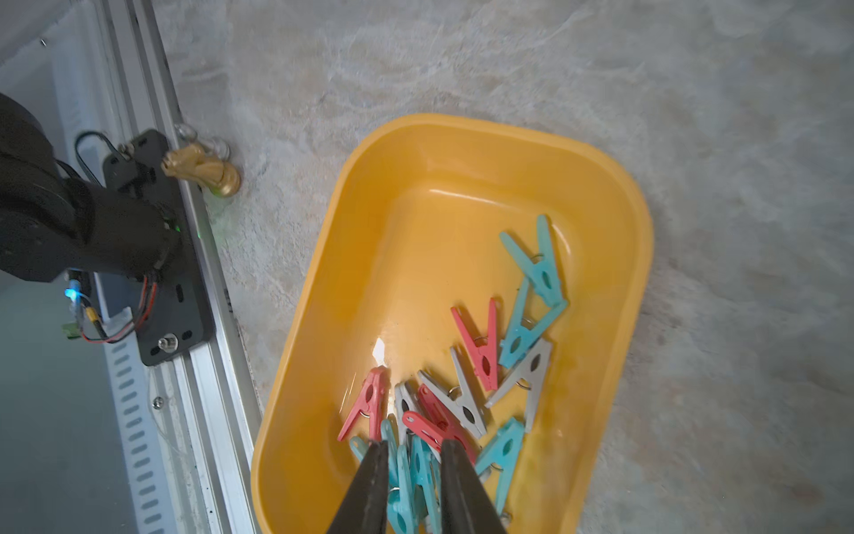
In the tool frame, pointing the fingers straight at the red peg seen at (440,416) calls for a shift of 0.7 inches right and 3.2 inches down.
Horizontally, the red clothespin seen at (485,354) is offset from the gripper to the right.
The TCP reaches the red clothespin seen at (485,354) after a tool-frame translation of 1.8 inches right, 1.6 inches down and 3.8 inches forward.
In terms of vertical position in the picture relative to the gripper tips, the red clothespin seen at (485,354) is further up.
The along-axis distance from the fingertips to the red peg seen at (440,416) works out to 3.4 inches.
